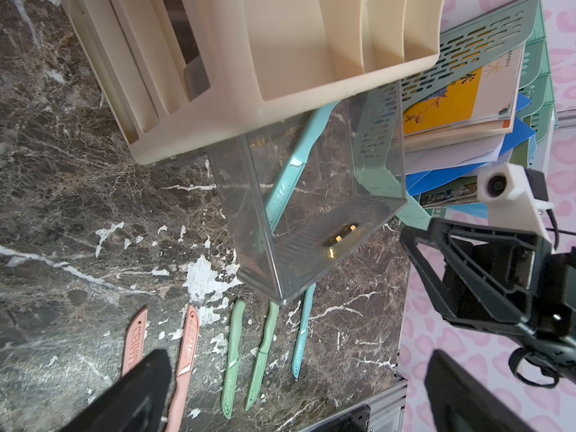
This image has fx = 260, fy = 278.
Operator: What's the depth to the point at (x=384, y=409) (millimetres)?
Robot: 715mm
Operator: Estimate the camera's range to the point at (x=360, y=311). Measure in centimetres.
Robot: 61.3cm
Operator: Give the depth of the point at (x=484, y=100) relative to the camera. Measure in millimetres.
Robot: 381mm
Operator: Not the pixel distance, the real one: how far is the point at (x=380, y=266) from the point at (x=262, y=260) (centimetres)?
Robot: 54.9cm
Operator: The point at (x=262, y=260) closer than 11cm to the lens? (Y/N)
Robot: N
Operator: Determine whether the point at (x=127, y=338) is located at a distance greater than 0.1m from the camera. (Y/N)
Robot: Y
